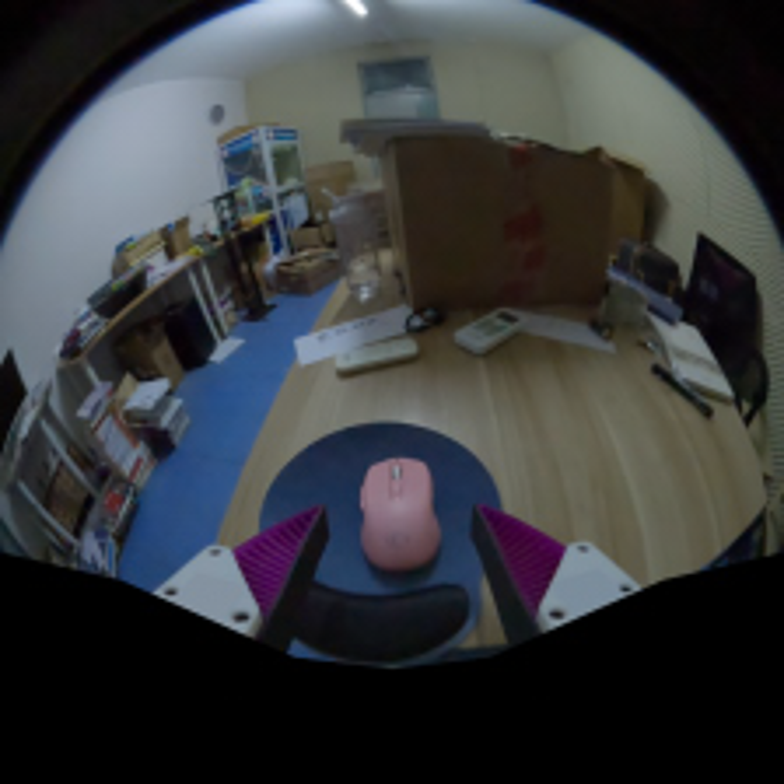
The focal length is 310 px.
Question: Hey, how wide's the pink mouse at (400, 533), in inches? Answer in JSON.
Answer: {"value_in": 2.1}

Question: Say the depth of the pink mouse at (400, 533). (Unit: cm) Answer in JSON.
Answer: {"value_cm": 21.2}

